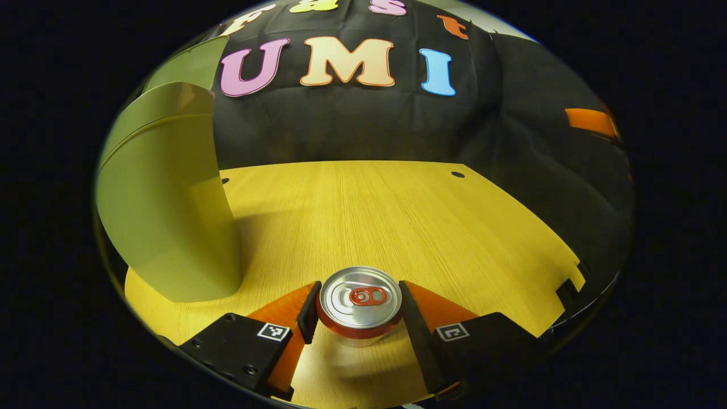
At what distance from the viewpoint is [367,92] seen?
1.705 ft

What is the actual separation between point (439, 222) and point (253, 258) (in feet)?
1.066

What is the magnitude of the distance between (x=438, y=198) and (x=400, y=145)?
378mm

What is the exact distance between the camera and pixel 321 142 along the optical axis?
0.623 m

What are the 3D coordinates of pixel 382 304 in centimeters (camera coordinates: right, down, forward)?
(1.3, 7.4, 10.3)

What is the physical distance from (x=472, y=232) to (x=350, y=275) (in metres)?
0.273

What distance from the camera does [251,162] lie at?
2.013ft

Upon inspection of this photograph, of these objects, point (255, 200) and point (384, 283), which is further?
point (255, 200)

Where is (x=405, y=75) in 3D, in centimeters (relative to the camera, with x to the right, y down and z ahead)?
(15.8, -55.4, 48.7)

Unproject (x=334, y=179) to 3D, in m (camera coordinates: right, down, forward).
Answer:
(-0.077, -0.080, 0.464)

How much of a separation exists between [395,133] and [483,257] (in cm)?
58.6

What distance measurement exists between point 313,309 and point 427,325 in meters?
0.078

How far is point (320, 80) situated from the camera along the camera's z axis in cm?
46.4

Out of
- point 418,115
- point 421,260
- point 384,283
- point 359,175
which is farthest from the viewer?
point 418,115

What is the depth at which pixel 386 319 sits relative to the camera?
0.094 m

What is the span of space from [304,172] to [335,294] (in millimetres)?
459

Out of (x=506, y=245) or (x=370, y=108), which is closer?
(x=506, y=245)

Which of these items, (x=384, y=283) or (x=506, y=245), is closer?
(x=384, y=283)

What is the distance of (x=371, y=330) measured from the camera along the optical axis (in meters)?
0.090

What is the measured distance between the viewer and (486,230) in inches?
11.59

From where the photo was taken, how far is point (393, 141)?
65.9 centimetres

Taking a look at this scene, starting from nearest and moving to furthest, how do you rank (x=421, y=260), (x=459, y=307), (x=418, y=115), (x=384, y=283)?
(x=459, y=307) < (x=384, y=283) < (x=421, y=260) < (x=418, y=115)

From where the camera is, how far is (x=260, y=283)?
0.182m
